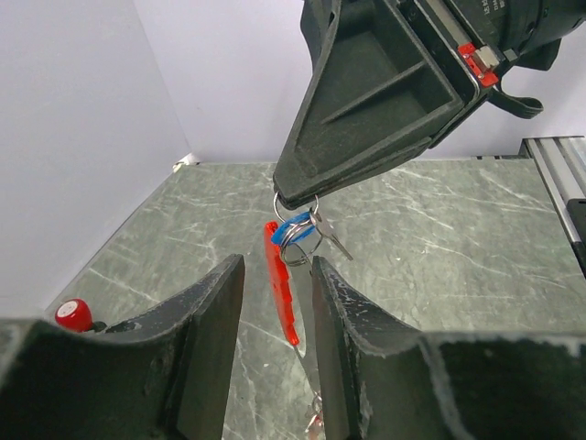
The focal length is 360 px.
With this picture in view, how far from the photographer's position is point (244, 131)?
2.616ft

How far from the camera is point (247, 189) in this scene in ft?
2.286

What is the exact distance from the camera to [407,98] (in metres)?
0.155

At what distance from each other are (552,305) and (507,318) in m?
0.053

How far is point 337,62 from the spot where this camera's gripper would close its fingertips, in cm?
9.1

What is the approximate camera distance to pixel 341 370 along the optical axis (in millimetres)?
70

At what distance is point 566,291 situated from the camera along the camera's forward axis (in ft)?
1.326

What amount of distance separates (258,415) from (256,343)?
8.5cm

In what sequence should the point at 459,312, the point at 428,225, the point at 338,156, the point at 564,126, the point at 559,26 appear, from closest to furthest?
the point at 338,156, the point at 559,26, the point at 459,312, the point at 428,225, the point at 564,126

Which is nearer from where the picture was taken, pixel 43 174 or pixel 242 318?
pixel 242 318

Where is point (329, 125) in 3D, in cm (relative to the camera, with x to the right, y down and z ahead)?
(1.5, -4.0, 14.8)

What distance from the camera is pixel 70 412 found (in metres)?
0.041

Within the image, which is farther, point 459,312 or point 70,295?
point 70,295

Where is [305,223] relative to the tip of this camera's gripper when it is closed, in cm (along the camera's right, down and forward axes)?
(0.4, -1.8, 0.1)

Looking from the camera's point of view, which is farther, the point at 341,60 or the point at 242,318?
the point at 242,318

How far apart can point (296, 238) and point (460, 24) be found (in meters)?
0.111

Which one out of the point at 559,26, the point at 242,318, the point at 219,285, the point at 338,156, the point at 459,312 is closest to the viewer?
the point at 219,285

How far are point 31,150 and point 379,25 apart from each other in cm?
56.0

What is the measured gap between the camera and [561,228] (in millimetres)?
476

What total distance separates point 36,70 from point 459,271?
0.660 meters

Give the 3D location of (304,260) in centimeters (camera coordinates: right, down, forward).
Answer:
(0.5, 1.6, 15.4)

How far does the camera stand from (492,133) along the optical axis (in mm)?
662

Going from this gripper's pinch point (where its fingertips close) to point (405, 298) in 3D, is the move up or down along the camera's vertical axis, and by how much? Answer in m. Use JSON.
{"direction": "down", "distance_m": 0.074}

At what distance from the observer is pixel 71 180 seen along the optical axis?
23.20 inches

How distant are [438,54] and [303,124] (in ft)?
0.203

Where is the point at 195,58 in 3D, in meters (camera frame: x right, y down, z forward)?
(-0.195, -0.331, 0.719)

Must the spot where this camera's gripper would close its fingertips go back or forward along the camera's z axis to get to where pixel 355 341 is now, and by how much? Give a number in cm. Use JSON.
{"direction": "back", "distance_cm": 8.3}
